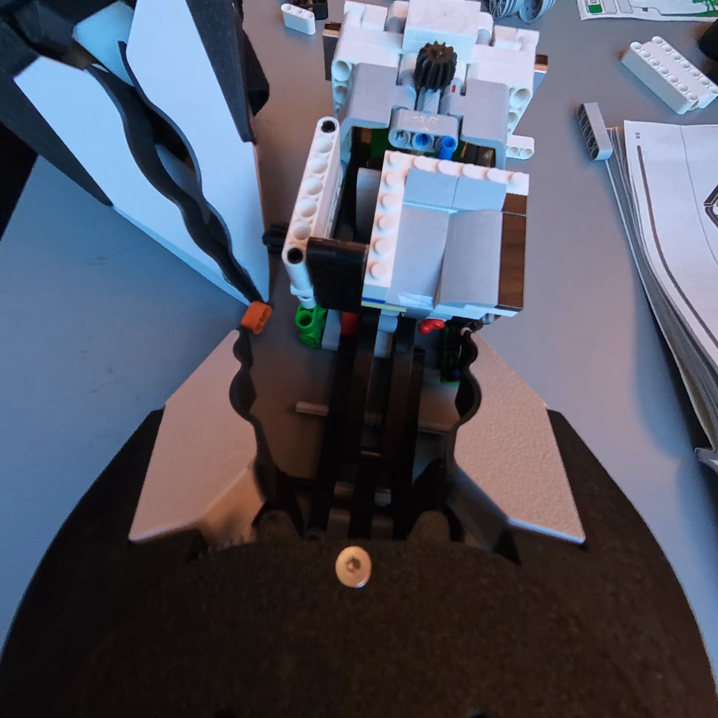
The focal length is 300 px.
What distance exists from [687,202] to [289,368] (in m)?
0.234

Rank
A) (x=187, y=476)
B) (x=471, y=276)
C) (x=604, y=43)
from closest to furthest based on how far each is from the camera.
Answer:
(x=187, y=476), (x=471, y=276), (x=604, y=43)

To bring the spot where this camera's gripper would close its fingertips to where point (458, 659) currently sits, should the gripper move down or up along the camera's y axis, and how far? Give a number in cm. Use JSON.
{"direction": "down", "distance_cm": 5.5}

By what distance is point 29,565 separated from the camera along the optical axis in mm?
124

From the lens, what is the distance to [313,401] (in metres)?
0.143

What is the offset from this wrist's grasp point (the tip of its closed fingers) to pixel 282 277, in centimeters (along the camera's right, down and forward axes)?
(-4.0, -2.8, 0.6)

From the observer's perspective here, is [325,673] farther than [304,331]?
No

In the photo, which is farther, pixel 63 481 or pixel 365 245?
pixel 63 481

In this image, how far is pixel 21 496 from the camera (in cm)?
13.1

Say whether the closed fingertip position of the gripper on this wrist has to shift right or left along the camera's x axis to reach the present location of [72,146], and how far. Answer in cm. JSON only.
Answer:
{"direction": "left", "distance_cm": 10.2}

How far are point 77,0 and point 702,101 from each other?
0.313 m

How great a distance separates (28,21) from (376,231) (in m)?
0.124

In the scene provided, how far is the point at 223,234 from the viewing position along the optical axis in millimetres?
148

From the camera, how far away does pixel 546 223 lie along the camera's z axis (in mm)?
168

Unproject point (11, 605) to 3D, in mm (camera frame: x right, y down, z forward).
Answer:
(-140, 99, 121)

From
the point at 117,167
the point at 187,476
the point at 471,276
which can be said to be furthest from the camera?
the point at 117,167

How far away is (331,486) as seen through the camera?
0.123 m

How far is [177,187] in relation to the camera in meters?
0.128

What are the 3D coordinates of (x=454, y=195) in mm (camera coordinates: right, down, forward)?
(30, -52, 97)

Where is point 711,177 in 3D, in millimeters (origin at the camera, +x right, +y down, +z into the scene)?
(198, -102, 169)

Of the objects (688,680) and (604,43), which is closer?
(688,680)

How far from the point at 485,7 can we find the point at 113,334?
318mm

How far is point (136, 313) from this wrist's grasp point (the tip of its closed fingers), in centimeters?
11.2

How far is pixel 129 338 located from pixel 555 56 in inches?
12.29

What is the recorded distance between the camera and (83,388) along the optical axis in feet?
0.468

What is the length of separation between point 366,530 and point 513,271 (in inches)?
4.33

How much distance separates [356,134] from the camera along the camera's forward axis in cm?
10.6
